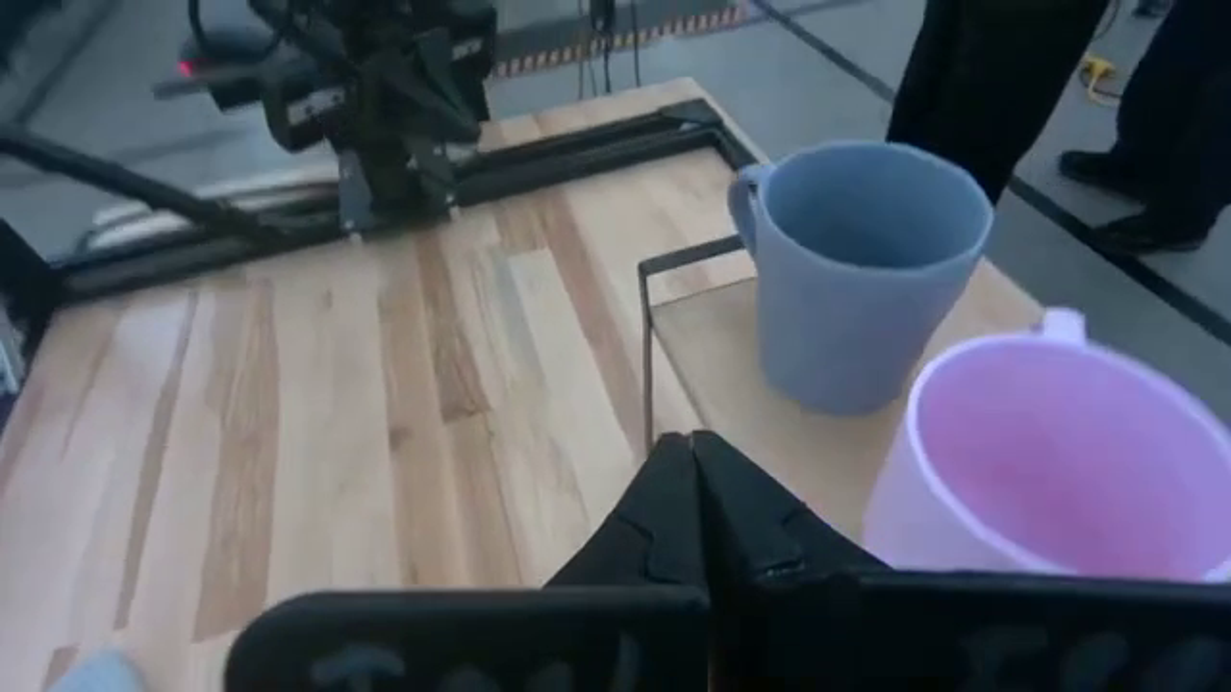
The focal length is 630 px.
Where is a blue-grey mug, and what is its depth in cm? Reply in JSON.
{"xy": [860, 218], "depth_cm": 29.2}
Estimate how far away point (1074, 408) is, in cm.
20.5
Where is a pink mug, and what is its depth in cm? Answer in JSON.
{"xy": [1058, 469], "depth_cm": 21.8}
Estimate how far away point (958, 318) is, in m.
0.333
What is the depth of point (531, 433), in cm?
48.6
